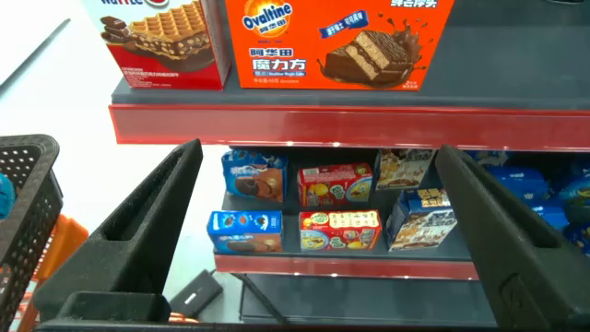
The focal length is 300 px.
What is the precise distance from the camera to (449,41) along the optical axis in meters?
0.35

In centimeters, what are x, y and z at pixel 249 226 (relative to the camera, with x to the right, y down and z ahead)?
(-7.7, 9.6, 51.9)

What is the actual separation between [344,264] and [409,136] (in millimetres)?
343

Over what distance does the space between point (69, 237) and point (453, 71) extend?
1.479 ft

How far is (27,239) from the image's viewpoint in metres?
0.27

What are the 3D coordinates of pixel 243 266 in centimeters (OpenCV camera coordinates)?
(-9.8, 18.3, 58.1)

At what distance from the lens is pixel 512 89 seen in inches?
11.66

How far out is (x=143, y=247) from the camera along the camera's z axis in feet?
0.26

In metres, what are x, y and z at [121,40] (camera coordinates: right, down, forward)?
(-0.140, -0.106, 0.243)

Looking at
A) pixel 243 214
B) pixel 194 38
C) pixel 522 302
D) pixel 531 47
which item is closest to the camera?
pixel 522 302

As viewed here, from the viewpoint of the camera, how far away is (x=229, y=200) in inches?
24.32

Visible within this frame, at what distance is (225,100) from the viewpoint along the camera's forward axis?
279mm

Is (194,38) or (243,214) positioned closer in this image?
(194,38)

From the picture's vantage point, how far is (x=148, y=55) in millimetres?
253

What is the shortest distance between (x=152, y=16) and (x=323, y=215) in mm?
400

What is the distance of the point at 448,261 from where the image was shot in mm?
544

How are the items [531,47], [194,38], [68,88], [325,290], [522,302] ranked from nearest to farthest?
[522,302] → [194,38] → [531,47] → [325,290] → [68,88]

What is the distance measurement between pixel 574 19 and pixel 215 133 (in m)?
0.46

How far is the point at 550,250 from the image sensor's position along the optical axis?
0.08 metres

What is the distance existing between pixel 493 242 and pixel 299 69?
21.7 cm

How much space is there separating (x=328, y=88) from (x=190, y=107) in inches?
5.13

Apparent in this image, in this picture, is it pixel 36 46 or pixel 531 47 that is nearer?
pixel 531 47

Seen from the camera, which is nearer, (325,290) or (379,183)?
(379,183)
